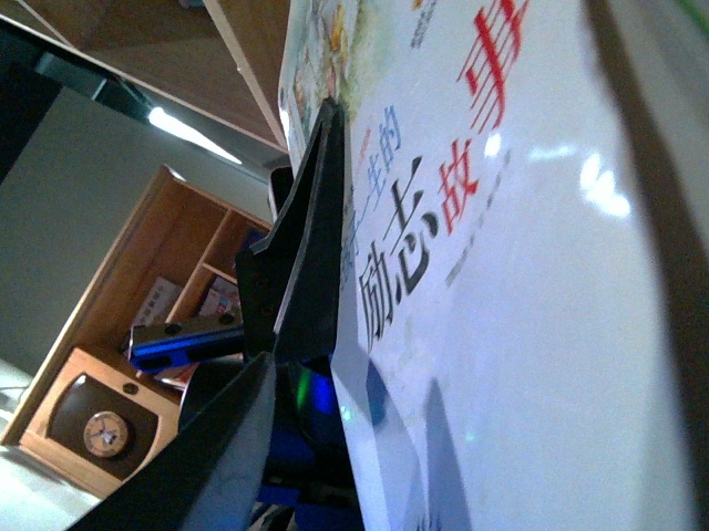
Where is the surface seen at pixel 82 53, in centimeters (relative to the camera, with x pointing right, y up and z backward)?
(-37.4, 29.9, -60.0)

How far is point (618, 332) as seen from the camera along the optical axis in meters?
0.06

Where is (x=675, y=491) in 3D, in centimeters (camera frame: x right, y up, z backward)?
(3.9, -2.7, -5.3)

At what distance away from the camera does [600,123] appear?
0.06 meters

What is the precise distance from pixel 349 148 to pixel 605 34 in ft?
0.27

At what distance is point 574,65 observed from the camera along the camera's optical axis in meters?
0.07

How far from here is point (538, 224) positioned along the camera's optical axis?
0.07 meters

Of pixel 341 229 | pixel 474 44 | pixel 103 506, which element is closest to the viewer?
pixel 103 506

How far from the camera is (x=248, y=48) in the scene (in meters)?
0.35

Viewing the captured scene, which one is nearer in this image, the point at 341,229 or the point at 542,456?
the point at 542,456

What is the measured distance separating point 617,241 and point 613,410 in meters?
0.02

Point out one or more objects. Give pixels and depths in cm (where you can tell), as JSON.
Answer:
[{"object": "clock", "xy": [105, 433]}, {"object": "printed cover", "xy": [532, 278], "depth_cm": 7.1}]

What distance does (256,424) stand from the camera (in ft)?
0.30

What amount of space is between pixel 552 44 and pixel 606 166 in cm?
2.2

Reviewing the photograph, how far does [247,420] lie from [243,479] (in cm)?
1.4

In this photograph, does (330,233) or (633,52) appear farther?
(330,233)

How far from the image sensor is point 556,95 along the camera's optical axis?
6.7 cm

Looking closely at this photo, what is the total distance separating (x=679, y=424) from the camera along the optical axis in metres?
0.05
